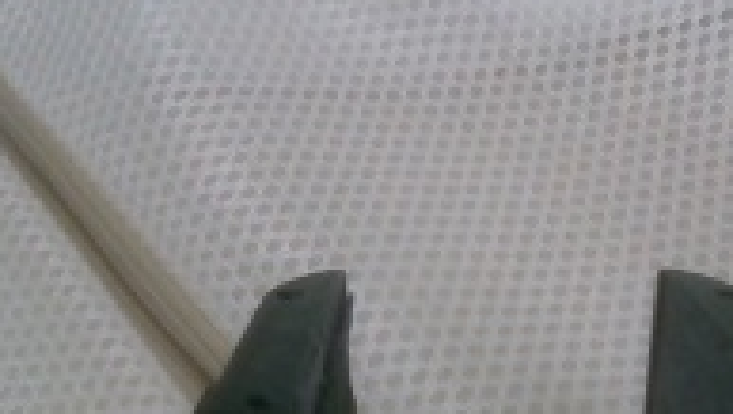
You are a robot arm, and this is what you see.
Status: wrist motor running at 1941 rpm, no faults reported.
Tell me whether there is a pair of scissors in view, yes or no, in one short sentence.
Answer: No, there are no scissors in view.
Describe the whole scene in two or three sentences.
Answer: A pale, greyish-white mesh surface with many small holes fills most of the view. A beige strip runs diagonally across the left side, and two dark gripper fingers reach in from the bottom edge. The image is somewhat blurry.
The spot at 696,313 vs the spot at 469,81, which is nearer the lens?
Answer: the spot at 696,313
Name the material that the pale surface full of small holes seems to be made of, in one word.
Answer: Mesh
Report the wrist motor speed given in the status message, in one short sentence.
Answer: The wrist motor is running at 1941 rpm.
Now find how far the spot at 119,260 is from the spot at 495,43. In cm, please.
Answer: about 10.3 centimeters
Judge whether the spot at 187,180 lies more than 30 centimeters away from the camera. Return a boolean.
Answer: false
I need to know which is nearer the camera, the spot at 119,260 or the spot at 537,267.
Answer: the spot at 537,267
